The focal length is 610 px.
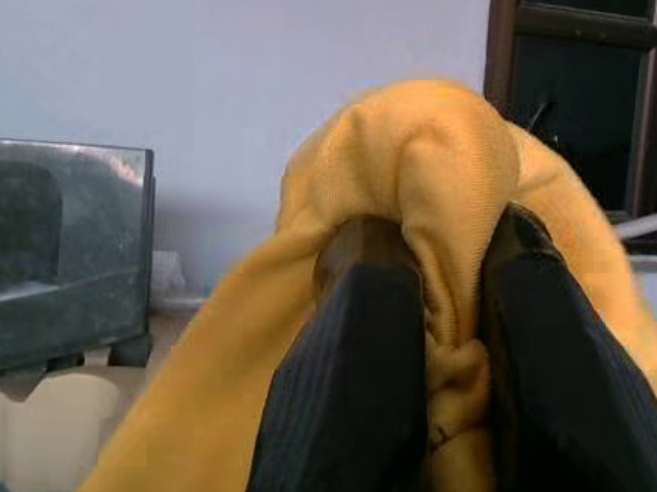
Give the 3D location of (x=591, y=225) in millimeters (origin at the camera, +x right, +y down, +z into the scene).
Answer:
(43, -3, 97)

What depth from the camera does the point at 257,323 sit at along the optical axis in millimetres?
103

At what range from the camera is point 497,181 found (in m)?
0.079

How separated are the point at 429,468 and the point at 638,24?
96.3cm

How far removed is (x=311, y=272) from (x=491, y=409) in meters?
0.037

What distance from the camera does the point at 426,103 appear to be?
82 millimetres

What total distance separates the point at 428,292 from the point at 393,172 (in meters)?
0.017

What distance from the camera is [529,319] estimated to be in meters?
0.064

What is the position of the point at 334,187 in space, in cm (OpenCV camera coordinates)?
(0.1, -0.9, 9.0)

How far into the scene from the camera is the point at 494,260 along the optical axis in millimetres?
75

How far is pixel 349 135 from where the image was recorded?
89mm

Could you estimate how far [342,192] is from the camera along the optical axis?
0.089 m

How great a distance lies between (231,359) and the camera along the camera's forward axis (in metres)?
0.104

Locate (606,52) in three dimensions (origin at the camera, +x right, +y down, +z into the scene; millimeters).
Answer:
(407, -284, 848)

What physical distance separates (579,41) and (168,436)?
2.920ft

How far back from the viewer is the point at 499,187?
0.079 metres

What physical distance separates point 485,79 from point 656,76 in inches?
11.93
